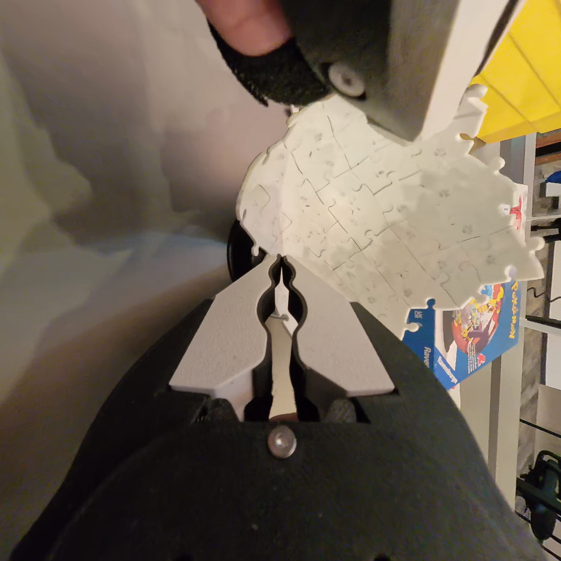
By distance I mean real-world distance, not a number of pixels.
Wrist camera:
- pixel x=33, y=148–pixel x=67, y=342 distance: 84 mm.
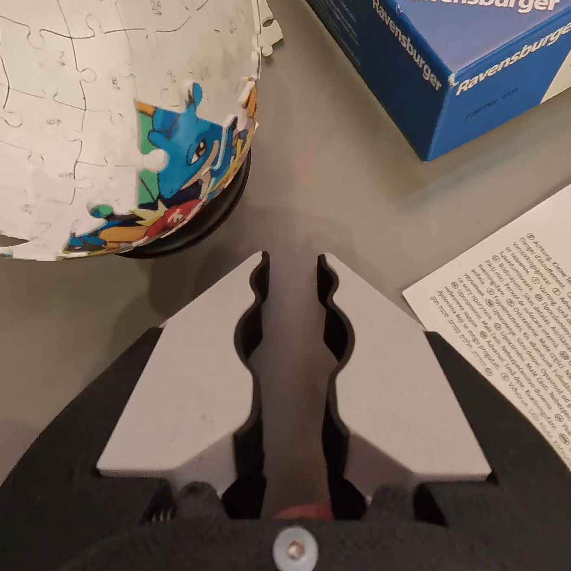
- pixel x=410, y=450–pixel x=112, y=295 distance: 145 mm.
